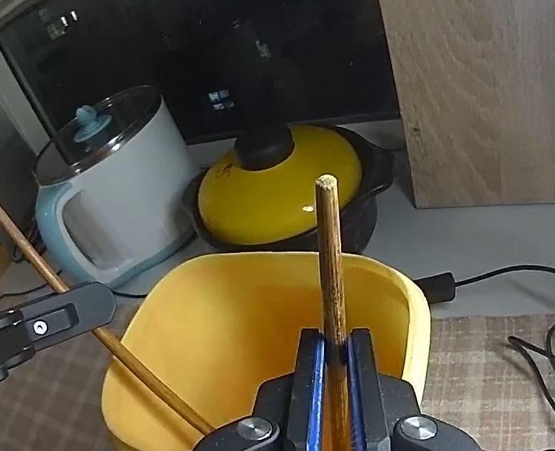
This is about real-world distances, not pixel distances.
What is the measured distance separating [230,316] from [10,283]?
0.512 m

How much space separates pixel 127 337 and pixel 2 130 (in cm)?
59.3

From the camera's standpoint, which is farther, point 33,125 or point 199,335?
point 33,125

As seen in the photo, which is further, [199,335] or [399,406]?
[199,335]

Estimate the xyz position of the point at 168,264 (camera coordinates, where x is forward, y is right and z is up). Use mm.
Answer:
(476, -120, -42)

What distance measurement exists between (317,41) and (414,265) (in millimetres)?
264

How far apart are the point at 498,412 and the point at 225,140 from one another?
0.473m

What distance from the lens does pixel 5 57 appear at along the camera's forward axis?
0.589 metres

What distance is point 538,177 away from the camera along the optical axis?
0.344 m

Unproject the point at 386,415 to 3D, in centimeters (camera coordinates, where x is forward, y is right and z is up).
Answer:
(8.3, 2.2, -3.9)

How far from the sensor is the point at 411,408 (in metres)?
0.084

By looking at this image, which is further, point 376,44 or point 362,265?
point 376,44

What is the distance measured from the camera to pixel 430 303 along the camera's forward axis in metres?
0.323

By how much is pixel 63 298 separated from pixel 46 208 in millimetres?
270

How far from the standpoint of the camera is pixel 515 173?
350 millimetres

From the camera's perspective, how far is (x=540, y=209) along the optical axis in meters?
0.354

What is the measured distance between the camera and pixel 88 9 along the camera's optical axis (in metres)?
0.499

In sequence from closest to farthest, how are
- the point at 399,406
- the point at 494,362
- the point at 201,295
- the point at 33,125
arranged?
the point at 399,406 → the point at 201,295 → the point at 494,362 → the point at 33,125

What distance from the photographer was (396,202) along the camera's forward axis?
42.8cm

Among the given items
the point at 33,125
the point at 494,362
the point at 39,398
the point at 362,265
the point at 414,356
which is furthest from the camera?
the point at 33,125

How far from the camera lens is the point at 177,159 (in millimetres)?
463

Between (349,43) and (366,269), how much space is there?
33.3 cm

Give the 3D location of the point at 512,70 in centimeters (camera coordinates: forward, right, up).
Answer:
(29.7, 18.1, 12.3)
